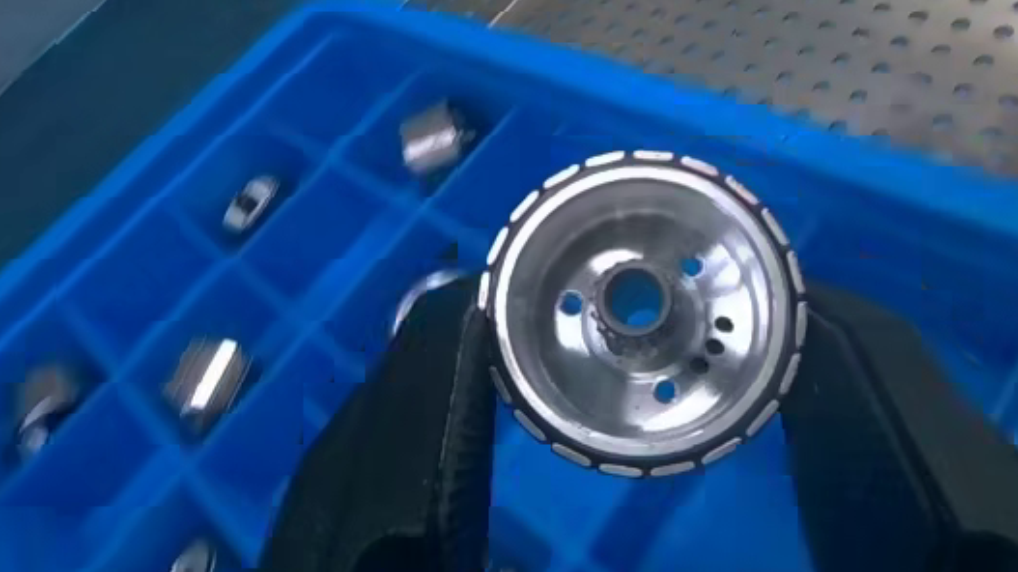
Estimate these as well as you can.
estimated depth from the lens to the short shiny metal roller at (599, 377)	9.6 centimetres
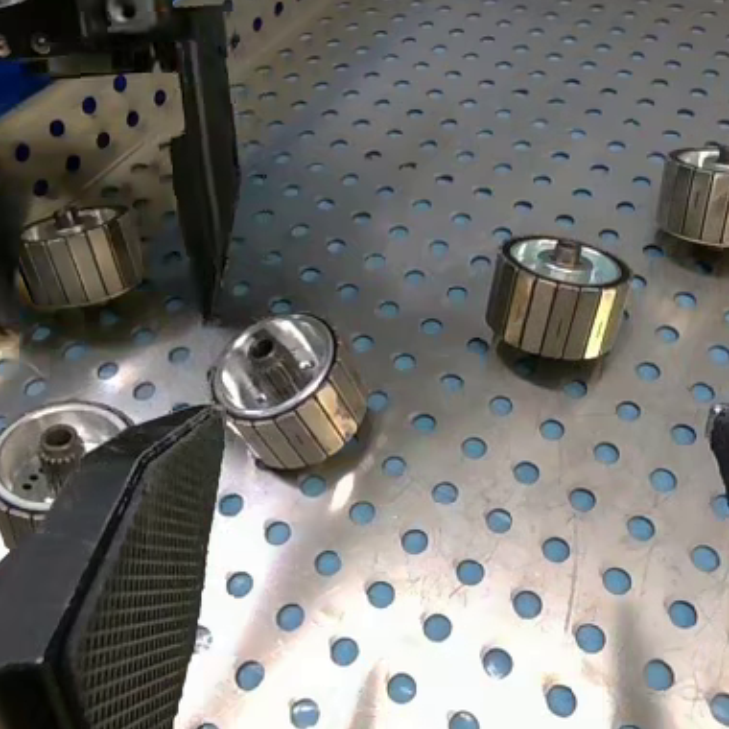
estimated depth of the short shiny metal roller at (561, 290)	19.6 centimetres
